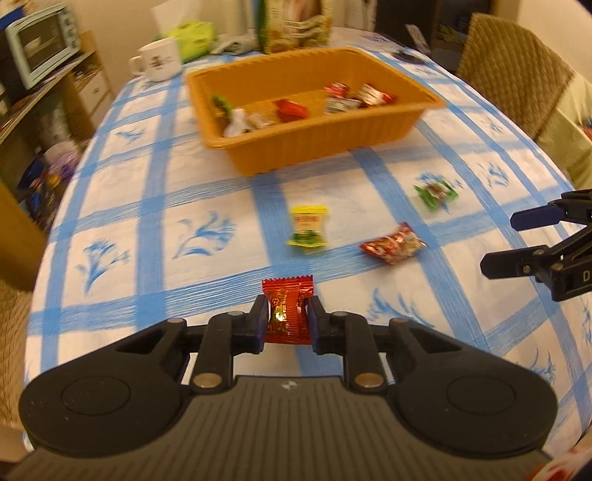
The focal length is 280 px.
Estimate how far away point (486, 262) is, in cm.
16.0
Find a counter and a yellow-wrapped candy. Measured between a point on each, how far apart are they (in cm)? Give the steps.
Counter: at (121, 207), depth ≈ 26.0 cm
Yellow-wrapped candy: at (308, 229), depth ≈ 22.1 cm
Gap across the image ≈ 19.9 cm
Depth gap = 26.0 − 22.1 = 3.9 cm
Total distance = √(gap across the image² + depth gap²) = √(19.9² + 3.9²) = 20.3 cm
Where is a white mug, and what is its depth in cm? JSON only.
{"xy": [157, 61], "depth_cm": 43.1}
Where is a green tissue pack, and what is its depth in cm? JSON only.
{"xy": [189, 34], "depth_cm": 50.6}
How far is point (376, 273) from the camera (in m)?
0.209
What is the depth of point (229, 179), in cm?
27.6
